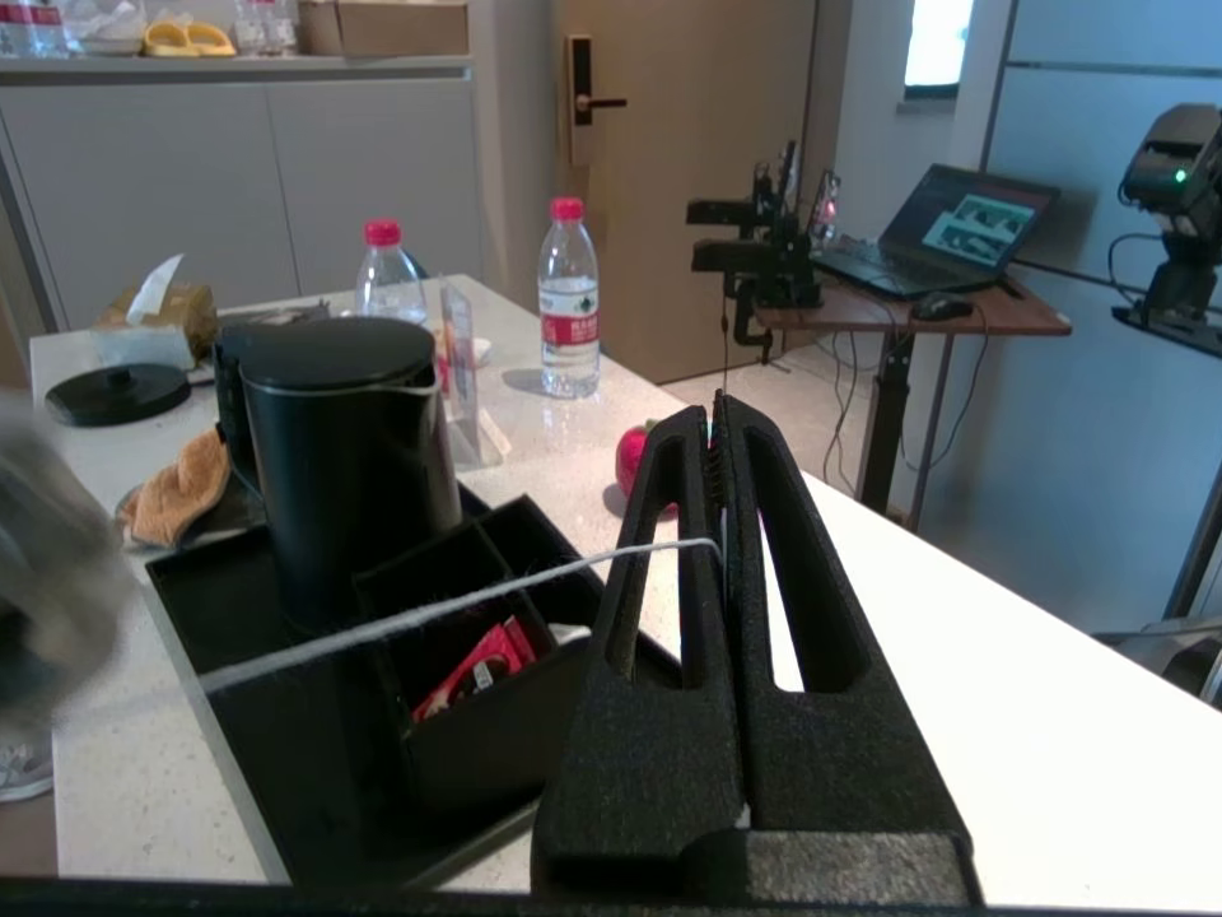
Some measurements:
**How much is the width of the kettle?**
Width-wise, the kettle comes in at 0.122 m.

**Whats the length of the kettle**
Along its longest axis, the kettle measures 0.172 m.

